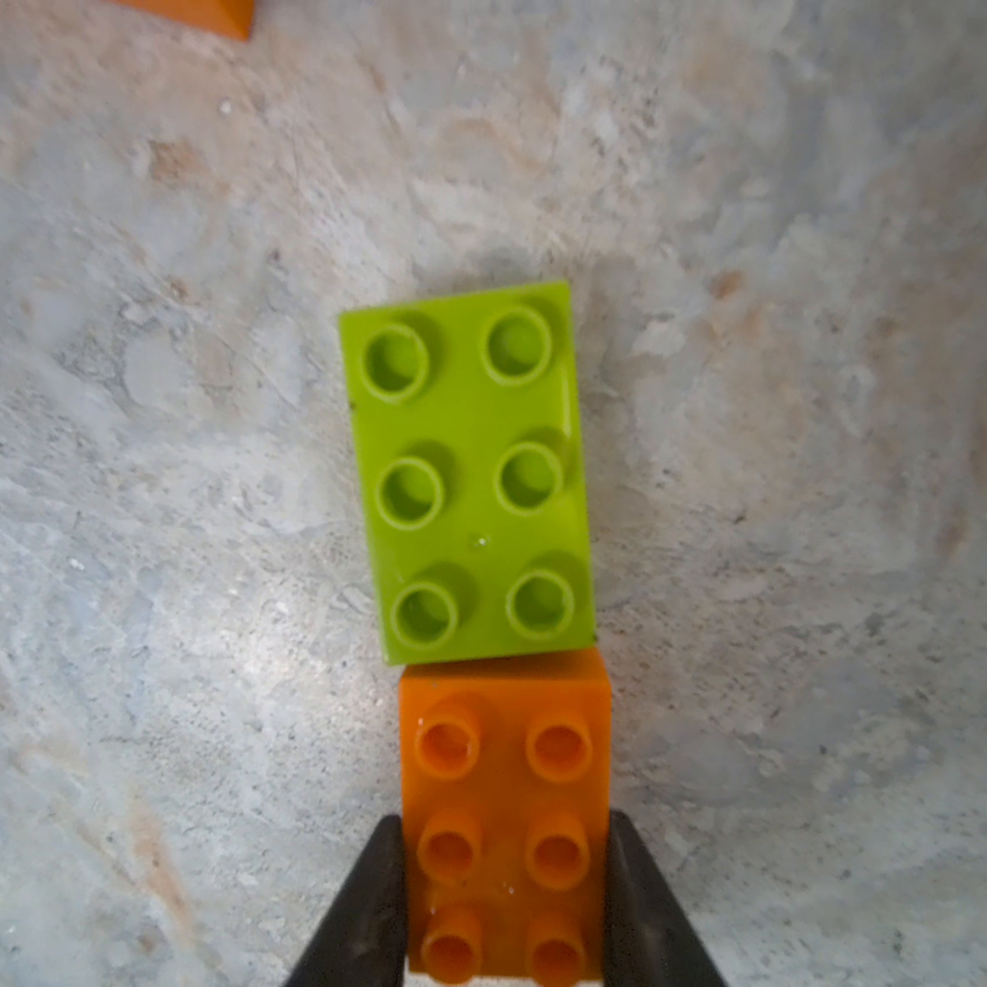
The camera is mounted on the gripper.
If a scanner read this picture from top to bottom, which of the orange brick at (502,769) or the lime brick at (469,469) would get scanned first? The lime brick
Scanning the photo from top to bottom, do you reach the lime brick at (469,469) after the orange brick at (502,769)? No
